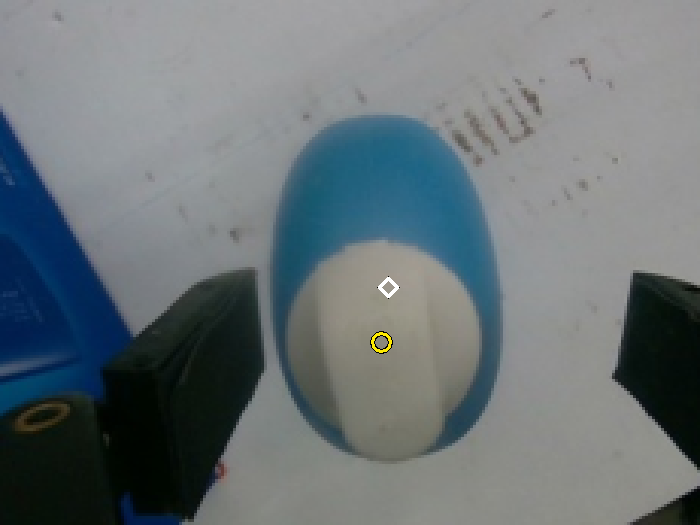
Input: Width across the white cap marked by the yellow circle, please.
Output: around 3.2 cm
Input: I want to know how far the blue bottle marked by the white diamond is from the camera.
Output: around 7.4 cm
